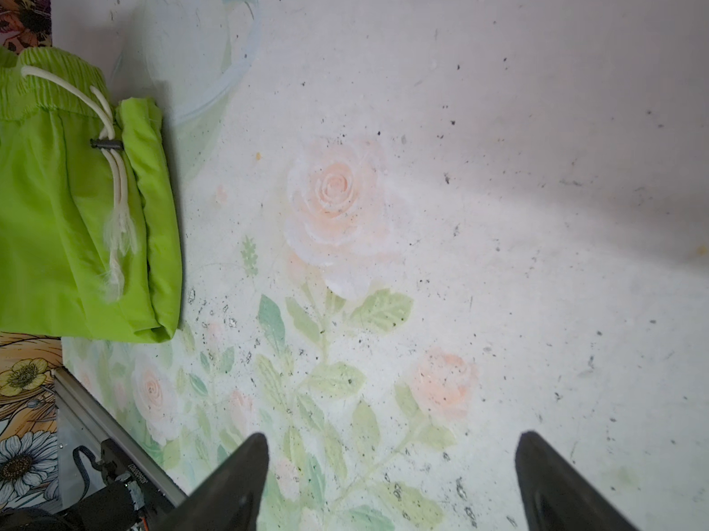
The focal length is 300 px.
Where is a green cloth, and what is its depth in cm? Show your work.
Location: (39, 178)
Edges: (75, 56), (75, 336)
Size in the image = 336 − 56 = 280 px
Real size ≈ 29.0 cm
Distance from the camera = focal length × real size / size in the image = 300 × 29.0 / 280 = 31.1 cm
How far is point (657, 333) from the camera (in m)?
0.150
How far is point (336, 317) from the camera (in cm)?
24.2
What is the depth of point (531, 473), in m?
0.081
